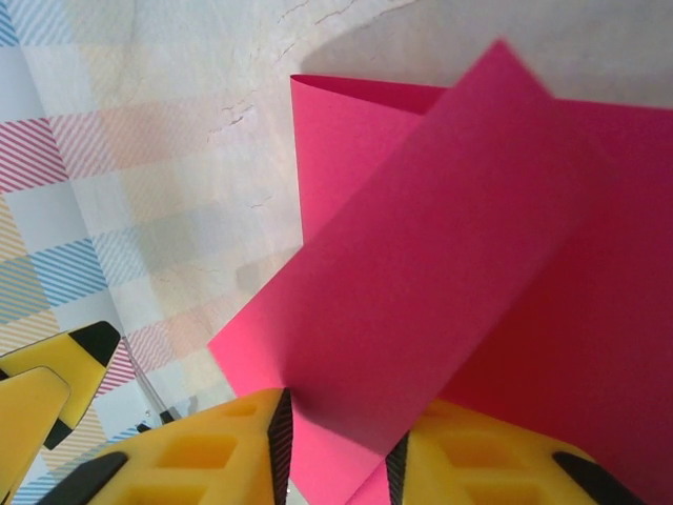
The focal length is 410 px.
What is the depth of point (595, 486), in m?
0.055
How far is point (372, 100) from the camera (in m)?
0.075
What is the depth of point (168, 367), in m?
0.390
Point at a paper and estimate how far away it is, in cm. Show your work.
Position in the image: (440, 241)
Endpoints: (339, 210), (479, 341)
Size in pixels = √((479 - 339)² + (341 - 210)²) = 192 px
Physical size ≈ 3.1 cm
Distance = focal length × physical size / size in pixels = 410 × 3.1 / 192 = 6.6 cm
